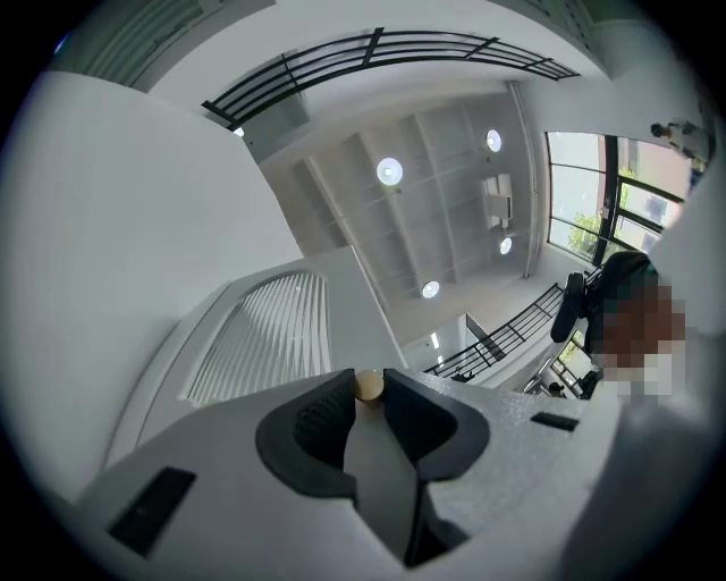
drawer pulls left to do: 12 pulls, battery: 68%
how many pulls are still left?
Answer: 12 pulls
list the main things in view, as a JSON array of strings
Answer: ["black gripper jaws", "small tan round piece", "pale slatted panel", "black railings", "round ceiling lights", "windows", "person with pixelated face"]
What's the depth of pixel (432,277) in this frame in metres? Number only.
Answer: 5.59
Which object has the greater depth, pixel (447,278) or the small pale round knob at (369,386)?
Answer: pixel (447,278)
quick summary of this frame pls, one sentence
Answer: A fisheye view from a gripper with black jaws around a small tan round piece, next to a pale slatted panel in a high-ceilinged room with black railings and people off to the right.
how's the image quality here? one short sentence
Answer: It's bright enough and fairly clear, with strong fisheye distortion and dark corners.
